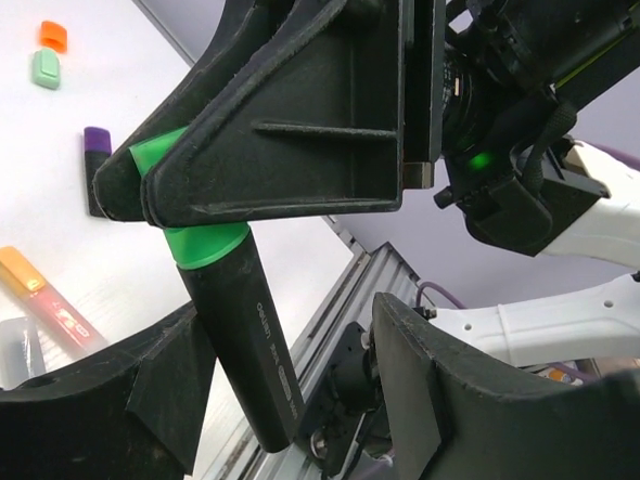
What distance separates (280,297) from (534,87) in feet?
1.254

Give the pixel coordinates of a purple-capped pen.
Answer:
[97,166]

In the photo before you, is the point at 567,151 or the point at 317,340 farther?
the point at 317,340

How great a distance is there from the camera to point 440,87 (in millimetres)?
141

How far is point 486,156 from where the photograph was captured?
0.742ft

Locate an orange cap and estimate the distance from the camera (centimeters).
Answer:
(53,35), 47.9 centimeters

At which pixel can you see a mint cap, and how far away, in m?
[46, 68], 0.443 m

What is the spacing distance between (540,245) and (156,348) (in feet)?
0.796

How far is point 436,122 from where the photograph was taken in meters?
0.141

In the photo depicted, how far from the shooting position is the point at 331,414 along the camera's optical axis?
0.467 metres

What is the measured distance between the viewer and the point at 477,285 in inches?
28.65

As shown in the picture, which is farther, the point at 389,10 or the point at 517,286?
the point at 517,286

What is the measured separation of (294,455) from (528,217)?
33.0 cm

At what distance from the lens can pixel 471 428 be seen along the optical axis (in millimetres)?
58

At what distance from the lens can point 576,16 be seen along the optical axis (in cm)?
17.5

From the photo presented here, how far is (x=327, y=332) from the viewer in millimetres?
545

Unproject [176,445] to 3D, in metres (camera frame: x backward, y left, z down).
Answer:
(-0.101, 0.035, 0.050)

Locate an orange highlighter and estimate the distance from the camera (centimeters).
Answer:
(39,296), 32.9 centimeters

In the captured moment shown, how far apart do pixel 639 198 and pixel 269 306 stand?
248mm

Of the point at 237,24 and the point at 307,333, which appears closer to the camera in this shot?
the point at 237,24

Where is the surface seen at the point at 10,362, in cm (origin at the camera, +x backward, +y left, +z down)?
(-30.3, 22.9, 9.0)
